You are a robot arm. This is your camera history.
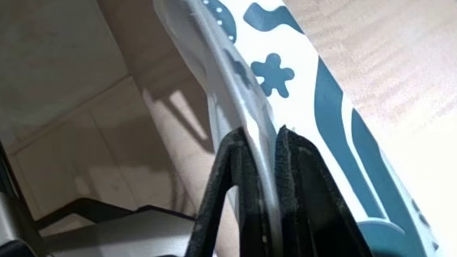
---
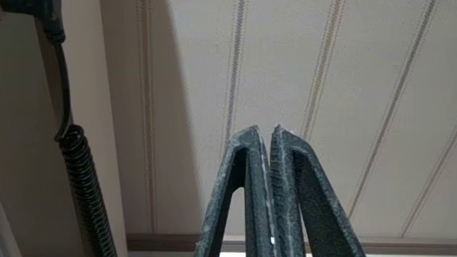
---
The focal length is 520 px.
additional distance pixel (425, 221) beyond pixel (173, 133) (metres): 0.20
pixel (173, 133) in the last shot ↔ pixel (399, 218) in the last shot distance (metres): 0.51
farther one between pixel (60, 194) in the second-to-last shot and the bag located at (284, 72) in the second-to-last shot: pixel (60, 194) in the second-to-last shot
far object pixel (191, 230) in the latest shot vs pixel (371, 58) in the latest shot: pixel (191, 230) in the latest shot
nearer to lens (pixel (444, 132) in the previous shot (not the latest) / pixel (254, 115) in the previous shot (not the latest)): pixel (254, 115) in the previous shot (not the latest)
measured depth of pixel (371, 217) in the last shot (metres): 1.05
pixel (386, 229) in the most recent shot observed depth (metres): 1.08
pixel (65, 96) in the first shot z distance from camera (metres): 1.21
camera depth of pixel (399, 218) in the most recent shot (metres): 1.05
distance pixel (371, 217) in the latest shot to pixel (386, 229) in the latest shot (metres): 0.06
